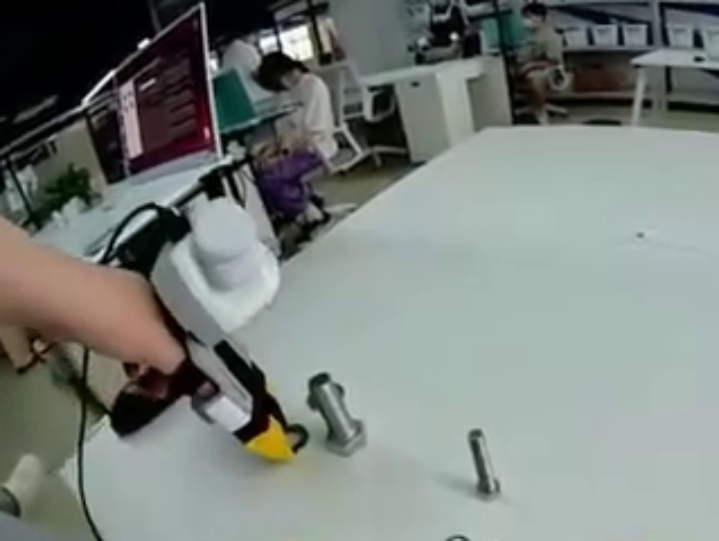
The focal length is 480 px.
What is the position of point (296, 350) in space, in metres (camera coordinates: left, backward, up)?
(0.069, -0.509, -0.085)

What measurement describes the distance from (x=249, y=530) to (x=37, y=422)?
272.8cm

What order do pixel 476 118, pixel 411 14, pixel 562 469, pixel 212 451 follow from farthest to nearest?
pixel 411 14 → pixel 476 118 → pixel 212 451 → pixel 562 469

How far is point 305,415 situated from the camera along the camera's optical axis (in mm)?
410

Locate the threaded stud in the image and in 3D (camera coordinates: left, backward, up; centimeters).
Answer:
(334, 413), at (2.0, -34.0, -10.5)

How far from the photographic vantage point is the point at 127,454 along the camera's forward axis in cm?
44.1

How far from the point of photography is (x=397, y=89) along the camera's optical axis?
12.221 ft

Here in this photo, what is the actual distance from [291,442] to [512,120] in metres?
4.184

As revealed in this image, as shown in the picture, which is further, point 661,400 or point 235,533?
point 235,533

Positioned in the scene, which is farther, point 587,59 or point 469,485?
point 587,59

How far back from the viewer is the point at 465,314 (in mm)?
470

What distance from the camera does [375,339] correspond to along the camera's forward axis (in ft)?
1.578

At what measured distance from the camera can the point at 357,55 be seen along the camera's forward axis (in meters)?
5.790

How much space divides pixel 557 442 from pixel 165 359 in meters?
0.274

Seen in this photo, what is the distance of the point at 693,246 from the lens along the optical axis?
1.489 feet

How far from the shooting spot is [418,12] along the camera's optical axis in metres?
5.359

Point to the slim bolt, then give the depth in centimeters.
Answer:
(483, 465), 26.2 centimeters

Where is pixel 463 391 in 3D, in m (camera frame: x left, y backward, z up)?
(-0.085, -0.374, -0.099)

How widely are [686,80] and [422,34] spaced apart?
3.051 metres
